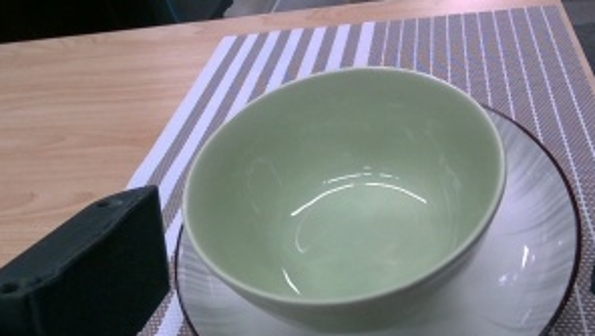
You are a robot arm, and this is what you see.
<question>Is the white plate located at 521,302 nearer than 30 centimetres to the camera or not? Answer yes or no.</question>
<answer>Yes</answer>
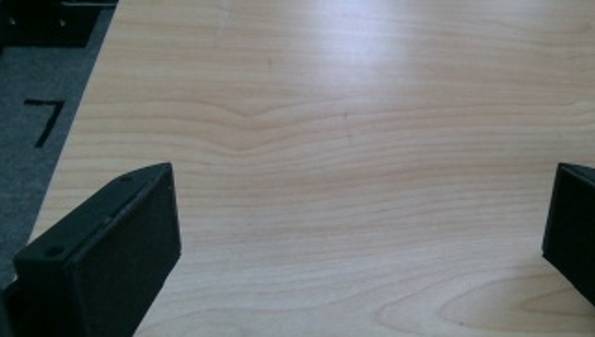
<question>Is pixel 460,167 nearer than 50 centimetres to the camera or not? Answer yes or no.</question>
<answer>Yes</answer>
